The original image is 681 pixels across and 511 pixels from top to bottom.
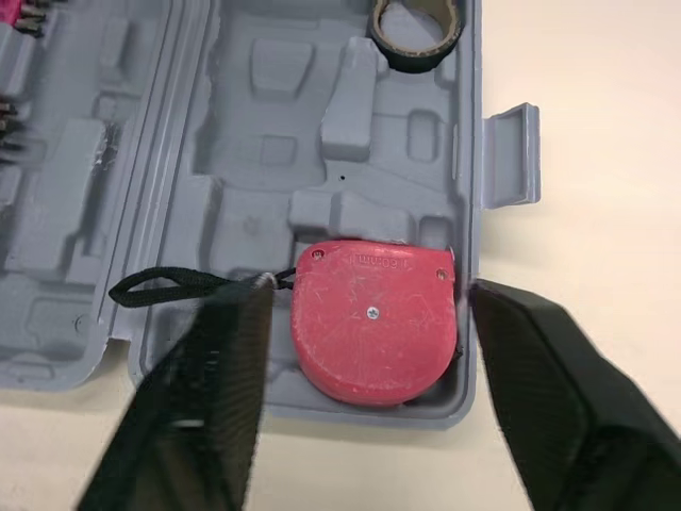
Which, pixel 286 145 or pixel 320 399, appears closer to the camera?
pixel 320 399

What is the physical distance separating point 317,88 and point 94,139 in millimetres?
93

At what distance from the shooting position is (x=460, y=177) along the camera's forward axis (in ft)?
0.534

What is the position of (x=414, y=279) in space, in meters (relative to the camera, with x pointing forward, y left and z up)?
(0.147, -0.026, -0.007)

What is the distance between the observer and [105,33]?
183 millimetres

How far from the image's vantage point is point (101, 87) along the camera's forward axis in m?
0.176

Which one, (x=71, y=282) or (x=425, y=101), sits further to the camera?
(x=425, y=101)

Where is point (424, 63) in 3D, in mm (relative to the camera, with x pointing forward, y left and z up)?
(178, -36, 84)

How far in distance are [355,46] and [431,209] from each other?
0.079 m

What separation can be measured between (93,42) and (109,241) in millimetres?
100

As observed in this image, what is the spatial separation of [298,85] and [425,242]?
0.287 ft

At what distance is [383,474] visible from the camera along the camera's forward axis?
0.502ft

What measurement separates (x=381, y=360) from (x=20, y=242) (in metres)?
0.144

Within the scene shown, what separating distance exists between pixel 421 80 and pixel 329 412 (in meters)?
0.141

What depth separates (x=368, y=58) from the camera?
17.7 cm

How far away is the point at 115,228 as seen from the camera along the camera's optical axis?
0.152 metres

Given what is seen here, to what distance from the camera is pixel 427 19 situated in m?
0.187

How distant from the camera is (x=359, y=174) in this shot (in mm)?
168

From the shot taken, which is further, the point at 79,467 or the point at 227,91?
the point at 227,91

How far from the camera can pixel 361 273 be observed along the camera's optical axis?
0.480 ft

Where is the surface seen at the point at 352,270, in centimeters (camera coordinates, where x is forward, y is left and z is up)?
(14.6, -0.4, -0.4)
